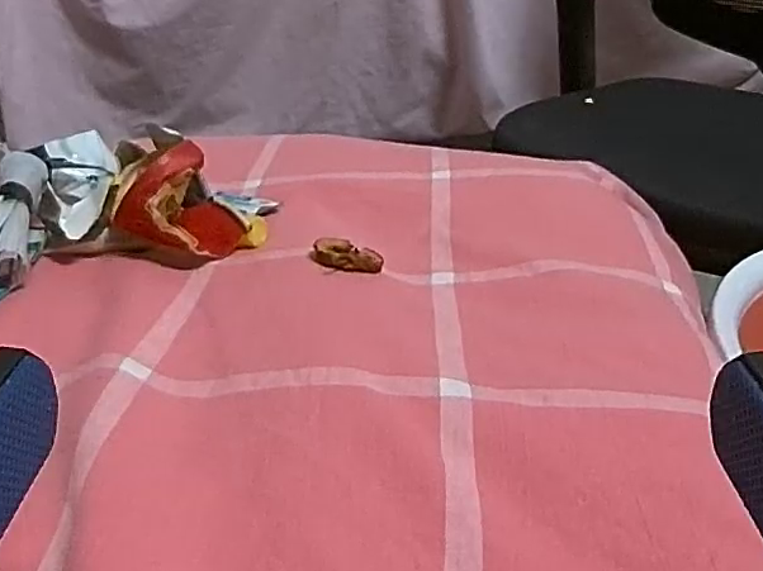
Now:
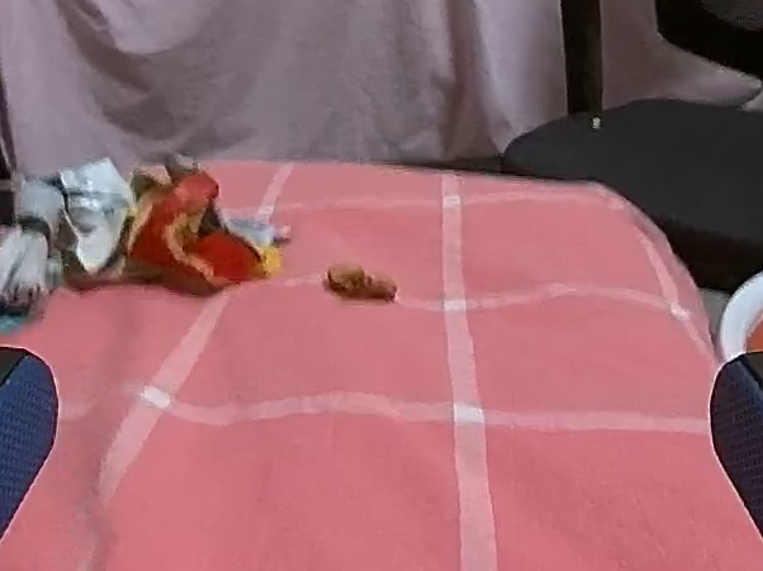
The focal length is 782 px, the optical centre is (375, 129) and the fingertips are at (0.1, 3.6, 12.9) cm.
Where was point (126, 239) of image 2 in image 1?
[108, 209]
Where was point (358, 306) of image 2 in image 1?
[345, 279]
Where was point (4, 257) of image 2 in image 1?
out of view
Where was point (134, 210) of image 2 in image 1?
[119, 180]
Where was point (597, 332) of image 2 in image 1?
[588, 308]
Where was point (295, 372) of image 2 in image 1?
[280, 345]
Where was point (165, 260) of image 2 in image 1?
[149, 231]
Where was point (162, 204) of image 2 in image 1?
[147, 173]
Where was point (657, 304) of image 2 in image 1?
[648, 281]
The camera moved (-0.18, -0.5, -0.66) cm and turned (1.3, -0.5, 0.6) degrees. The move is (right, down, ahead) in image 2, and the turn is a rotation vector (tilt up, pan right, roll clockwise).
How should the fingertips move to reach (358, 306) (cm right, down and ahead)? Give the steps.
Same point in image 1: (345, 279)
Lens distortion: small
Corrected for the turn = (345, 279) rotated by (-1.3, 0.5, -0.6) degrees = (353, 298)
Parallax in y = 298 - 306 = -8 px, too small to triangulate
Depth ≈ 32.4 cm
Right of the camera ≈ -0.7 cm
Down from the camera ≈ 7.5 cm
Offset = (right, down, depth) - fingertips = (-0.7, 7.5, 32.4) - (0.1, 3.6, 12.9) = (-0.8, 3.9, 19.5) cm
Between the fingers? no
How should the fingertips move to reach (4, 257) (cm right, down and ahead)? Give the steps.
Same point in image 1: out of view, so can't triangulate
Depth ≈ 30.8 cm
Right of the camera ≈ -16.1 cm
Down from the camera ≈ 5.5 cm
Offset = (right, down, depth) - fingertips = (-16.1, 5.5, 30.8) - (0.1, 3.6, 12.9) = (-16.2, 1.9, 17.9) cm
Between the fingers? no
